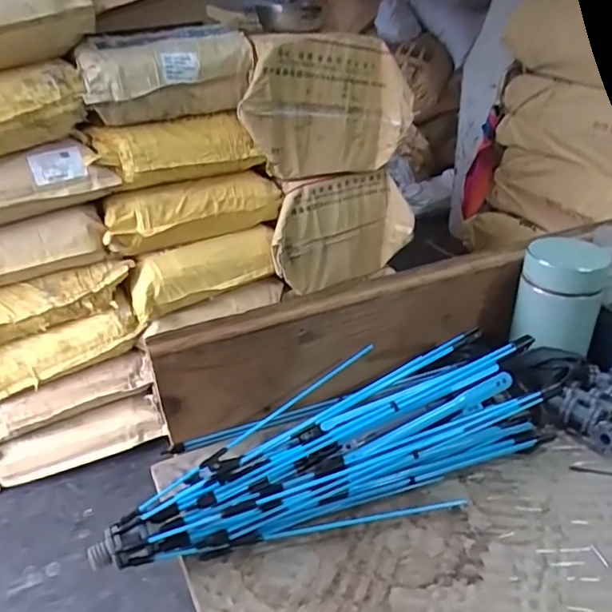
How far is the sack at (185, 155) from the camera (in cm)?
127.5
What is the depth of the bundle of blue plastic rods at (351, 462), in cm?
38.4
